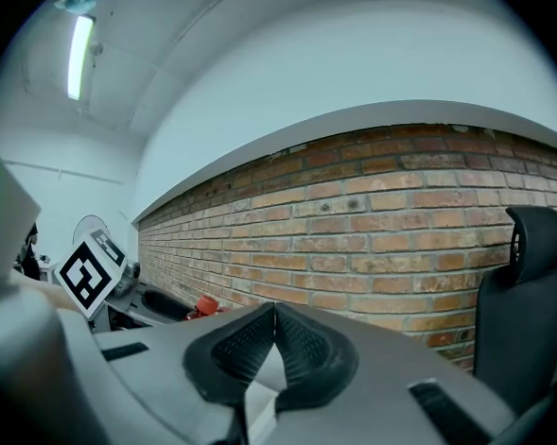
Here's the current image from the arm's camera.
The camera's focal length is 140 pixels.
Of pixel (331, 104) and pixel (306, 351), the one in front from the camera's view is pixel (306, 351).
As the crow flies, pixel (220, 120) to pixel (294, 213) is 20.8 in.
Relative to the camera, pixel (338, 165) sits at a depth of 16.6 in.
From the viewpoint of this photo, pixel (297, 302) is 17.1 in away.
